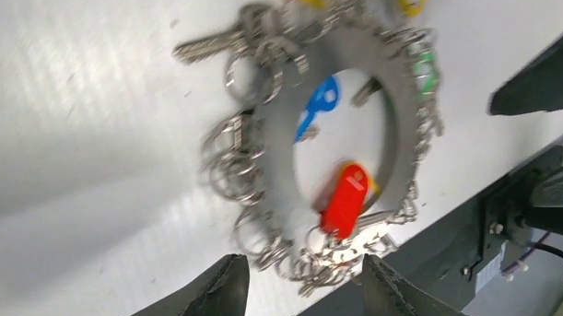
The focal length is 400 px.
How far away from the fingertips is the red tag seen at (341, 213) (mm)? Return JSON.
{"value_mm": 89}
How far away from the fingertips is the silver key seen at (235, 39) (mm)? Return JSON.
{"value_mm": 104}
